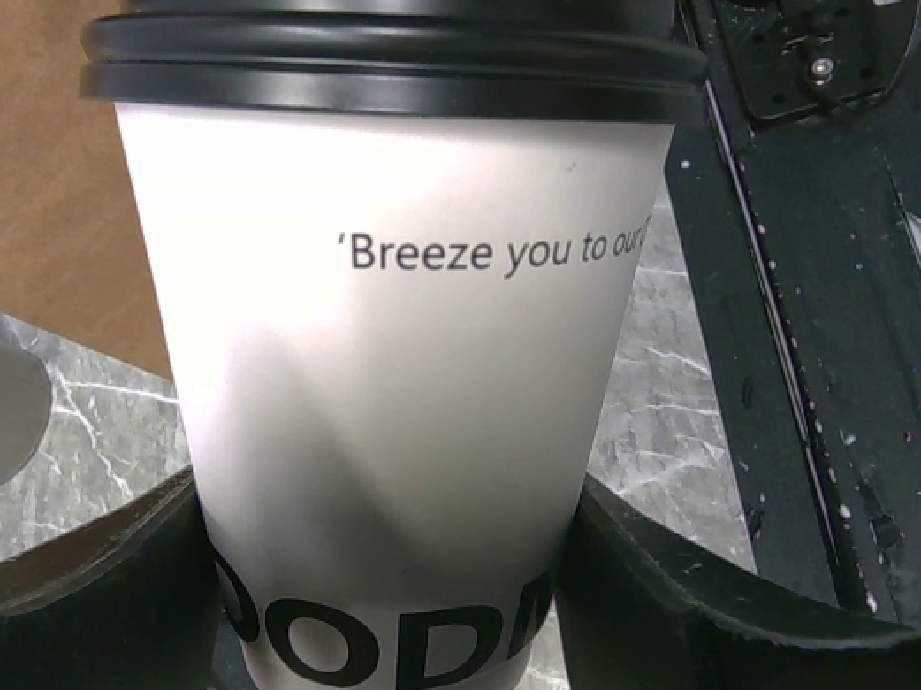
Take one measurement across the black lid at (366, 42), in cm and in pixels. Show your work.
Real span ≈ 6.4 cm
Edges: (85, 42), (669, 42)
Apparent span = 669 - 85 = 584 px
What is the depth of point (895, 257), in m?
0.319
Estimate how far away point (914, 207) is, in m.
0.320
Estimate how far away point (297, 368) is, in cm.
8.4
